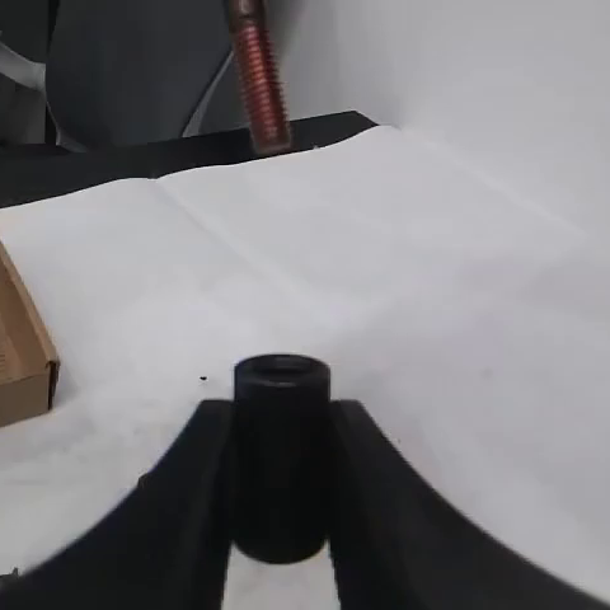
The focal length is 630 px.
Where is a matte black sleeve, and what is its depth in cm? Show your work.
Pixel: (280, 478)
Endpoints: (278, 563), (284, 355)
Apparent size = √((284 - 278)² + (563 - 355)²) = 208 px
Actual size ≈ 3.6 cm
Distance = focal length × actual size / apparent size = 630 × 3.6 / 208 = 10.9 cm
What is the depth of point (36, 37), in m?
1.26
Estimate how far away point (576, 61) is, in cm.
65.7
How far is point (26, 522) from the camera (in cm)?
31.0
